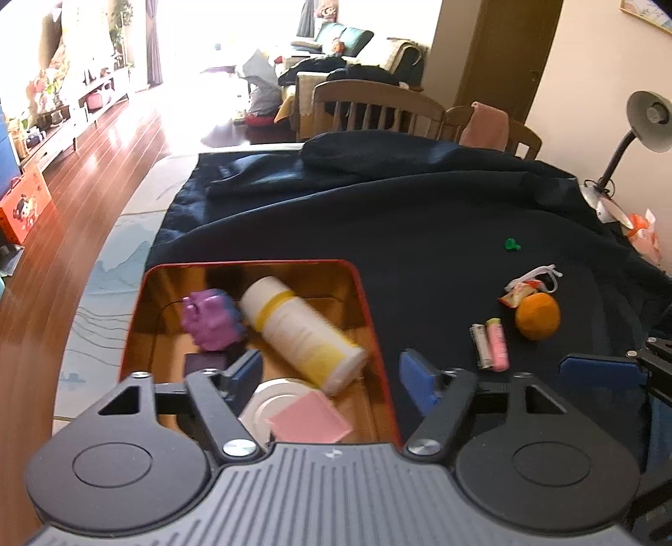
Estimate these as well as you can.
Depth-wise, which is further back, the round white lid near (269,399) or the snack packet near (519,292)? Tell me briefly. The snack packet, by depth.
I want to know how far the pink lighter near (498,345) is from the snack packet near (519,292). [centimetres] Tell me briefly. About 8.4 cm.
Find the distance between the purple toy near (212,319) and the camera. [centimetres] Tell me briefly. Maybe 22.6 cm.
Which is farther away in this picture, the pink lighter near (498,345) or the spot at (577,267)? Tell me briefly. It would be the spot at (577,267).
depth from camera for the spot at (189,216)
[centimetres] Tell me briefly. The spot at (189,216) sits about 37.9 cm away.
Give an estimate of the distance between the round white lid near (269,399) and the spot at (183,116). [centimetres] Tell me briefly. Somewhere around 316.3 cm.
